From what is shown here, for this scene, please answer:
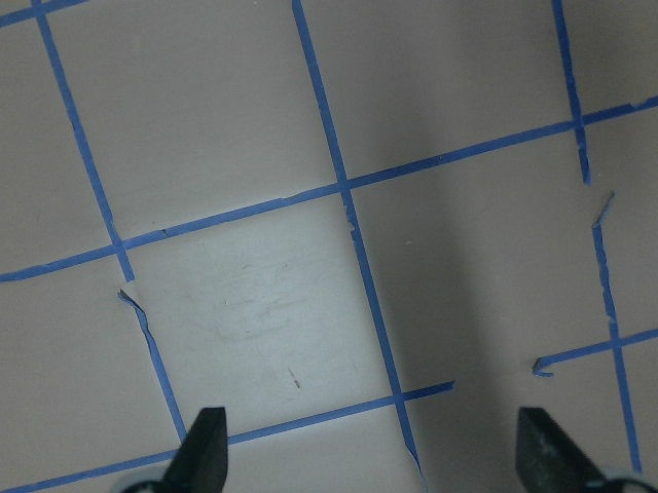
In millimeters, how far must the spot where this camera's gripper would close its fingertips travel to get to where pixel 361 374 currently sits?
369

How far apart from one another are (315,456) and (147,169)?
0.36 m

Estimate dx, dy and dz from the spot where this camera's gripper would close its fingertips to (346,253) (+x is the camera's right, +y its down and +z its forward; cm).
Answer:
(0.3, -5.2, 33.7)

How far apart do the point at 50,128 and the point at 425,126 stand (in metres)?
0.37

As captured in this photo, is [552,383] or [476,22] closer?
[476,22]

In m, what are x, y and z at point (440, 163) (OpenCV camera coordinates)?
(0.110, -0.086, 0.482)

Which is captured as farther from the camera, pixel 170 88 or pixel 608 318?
pixel 608 318

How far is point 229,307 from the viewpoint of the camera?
0.51m

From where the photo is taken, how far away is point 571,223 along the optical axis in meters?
0.49

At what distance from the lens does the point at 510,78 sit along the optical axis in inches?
18.41

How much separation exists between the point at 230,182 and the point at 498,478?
44.3 cm

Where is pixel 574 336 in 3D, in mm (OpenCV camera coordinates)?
(260, 95, 512)

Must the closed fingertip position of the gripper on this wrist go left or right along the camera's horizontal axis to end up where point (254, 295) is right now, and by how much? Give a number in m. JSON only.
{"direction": "left", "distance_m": 0.094}

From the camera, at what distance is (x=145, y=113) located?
0.47 metres

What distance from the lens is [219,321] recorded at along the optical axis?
1.674 feet

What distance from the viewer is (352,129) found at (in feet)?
1.56

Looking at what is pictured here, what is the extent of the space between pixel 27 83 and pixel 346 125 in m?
0.32

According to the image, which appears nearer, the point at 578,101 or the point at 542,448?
the point at 542,448

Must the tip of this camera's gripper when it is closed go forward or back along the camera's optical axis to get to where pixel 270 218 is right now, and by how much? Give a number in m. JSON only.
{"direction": "forward", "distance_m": 0.331}

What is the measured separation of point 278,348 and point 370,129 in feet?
0.82

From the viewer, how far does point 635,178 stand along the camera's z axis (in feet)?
1.59

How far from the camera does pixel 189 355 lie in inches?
20.33

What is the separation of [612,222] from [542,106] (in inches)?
5.55

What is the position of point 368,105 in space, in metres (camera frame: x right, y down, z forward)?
(0.036, -0.142, 0.472)

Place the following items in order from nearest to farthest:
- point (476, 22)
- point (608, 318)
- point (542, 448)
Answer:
point (542, 448) → point (476, 22) → point (608, 318)

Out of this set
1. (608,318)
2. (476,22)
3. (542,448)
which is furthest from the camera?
(608,318)

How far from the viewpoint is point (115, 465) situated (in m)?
0.54
